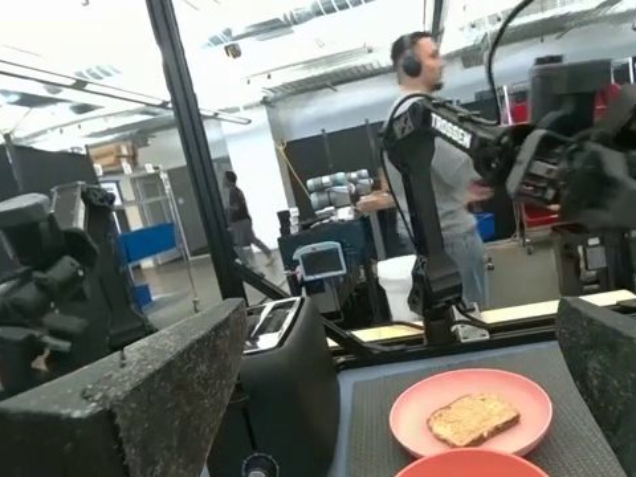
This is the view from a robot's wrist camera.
Query: How far apart are the spot at (285,338) and the spot at (518,233) in real space, point to point?
Result: about 144.3 in
Query: what is distance of the spot at (285,338) to the camera
Result: about 19.6 in
Query: Let me know whether the spot at (431,233) is farther from the camera than 20 in. Answer yes or no.
Result: yes
Query: The spot at (428,399) — depth?
Result: about 22.2 in
Query: Please compute the straight-line distance between the spot at (428,399) and the spot at (411,456).
Result: about 3.6 in
